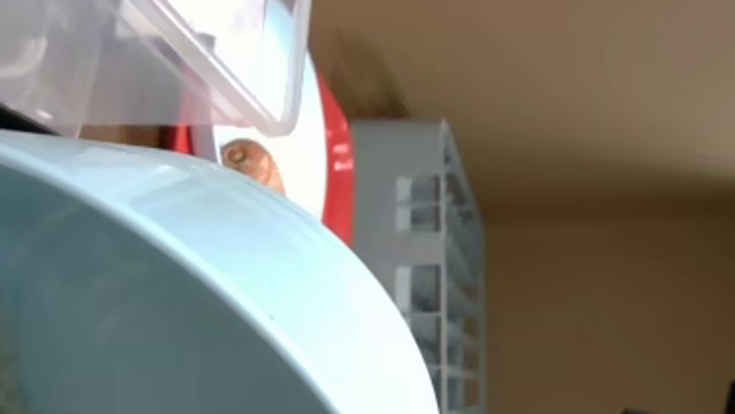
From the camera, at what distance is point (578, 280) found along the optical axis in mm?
1113

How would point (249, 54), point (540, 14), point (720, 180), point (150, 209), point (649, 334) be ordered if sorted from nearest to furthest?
point (150, 209) < point (249, 54) < point (540, 14) < point (720, 180) < point (649, 334)

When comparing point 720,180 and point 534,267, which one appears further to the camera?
point 534,267

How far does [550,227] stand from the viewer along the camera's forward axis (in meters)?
1.155

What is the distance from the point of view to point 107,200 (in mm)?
68

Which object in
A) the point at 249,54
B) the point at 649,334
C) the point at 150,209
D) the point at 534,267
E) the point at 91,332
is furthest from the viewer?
the point at 534,267

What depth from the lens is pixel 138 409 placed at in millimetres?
139

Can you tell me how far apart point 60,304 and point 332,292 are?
2.85 inches

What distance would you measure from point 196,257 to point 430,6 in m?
0.606

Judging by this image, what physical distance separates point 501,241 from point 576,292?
0.546 feet

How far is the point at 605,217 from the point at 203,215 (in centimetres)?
112.9

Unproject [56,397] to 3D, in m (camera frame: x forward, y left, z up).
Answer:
(0.138, 0.065, -0.040)

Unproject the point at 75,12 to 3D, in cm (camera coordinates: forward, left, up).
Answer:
(19.9, 8.3, 5.5)

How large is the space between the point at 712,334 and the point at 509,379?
35.8 centimetres

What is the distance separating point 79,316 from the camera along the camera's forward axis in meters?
0.135

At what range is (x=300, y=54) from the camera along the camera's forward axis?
0.257 metres

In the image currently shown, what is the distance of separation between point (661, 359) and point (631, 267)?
0.556ft

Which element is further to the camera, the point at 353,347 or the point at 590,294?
the point at 590,294

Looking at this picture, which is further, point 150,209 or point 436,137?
point 436,137

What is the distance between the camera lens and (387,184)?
2.215 feet

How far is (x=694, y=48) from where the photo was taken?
65.8 cm

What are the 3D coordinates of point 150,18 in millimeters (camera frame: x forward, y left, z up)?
(183, 57, 50)

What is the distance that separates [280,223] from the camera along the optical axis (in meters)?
0.098
